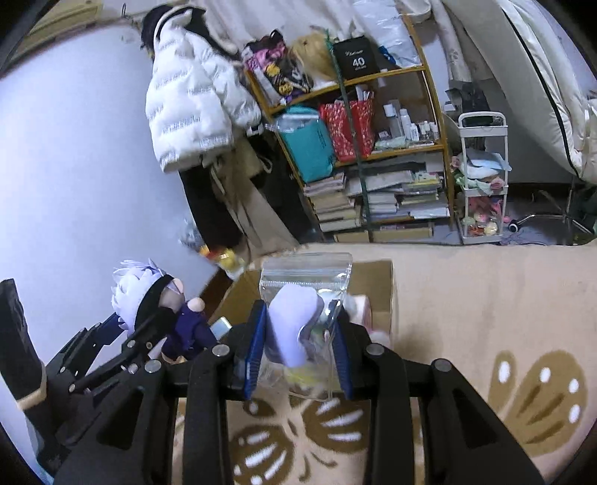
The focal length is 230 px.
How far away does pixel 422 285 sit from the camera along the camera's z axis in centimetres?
34.7

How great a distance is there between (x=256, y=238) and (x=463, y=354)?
1072 millimetres

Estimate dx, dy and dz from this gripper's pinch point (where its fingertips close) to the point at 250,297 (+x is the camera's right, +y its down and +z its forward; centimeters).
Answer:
(-8.3, 5.1, 26.0)

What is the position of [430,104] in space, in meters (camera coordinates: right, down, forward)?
(0.612, -0.660, 0.781)

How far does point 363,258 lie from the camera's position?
18.51 inches

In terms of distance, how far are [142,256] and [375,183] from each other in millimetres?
1157

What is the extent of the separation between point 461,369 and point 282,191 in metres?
1.095

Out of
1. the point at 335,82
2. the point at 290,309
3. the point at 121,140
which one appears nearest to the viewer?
the point at 290,309

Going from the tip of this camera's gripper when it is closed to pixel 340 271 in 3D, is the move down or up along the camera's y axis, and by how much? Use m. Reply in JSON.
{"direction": "up", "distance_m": 0.024}

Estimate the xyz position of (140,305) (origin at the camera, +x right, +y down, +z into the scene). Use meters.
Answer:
(-0.120, 0.044, 0.142)

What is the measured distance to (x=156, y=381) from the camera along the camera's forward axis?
5.5 cm

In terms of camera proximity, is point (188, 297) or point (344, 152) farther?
point (188, 297)

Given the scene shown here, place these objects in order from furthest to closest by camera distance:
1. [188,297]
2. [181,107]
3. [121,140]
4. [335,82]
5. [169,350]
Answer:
[188,297] → [121,140] → [335,82] → [181,107] → [169,350]

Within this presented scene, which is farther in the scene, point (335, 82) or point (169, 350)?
point (335, 82)

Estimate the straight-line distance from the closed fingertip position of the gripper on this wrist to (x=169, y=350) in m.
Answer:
0.127

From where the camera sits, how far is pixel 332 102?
0.784 meters

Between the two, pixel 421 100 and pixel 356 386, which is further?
pixel 421 100

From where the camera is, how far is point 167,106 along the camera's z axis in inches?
23.05

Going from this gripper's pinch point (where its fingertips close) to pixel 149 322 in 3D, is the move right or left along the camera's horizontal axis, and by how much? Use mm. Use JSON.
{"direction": "left", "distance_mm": 109}

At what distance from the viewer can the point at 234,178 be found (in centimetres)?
100.1

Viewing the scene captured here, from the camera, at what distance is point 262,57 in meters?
0.654

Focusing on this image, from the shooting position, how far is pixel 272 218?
1118 millimetres

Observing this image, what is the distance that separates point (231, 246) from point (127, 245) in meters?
0.540

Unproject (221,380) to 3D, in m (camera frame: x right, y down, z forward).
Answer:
(-0.025, 0.044, 0.064)

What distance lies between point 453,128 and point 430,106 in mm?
293

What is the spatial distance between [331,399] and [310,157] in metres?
0.860

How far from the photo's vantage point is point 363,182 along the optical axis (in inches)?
33.26
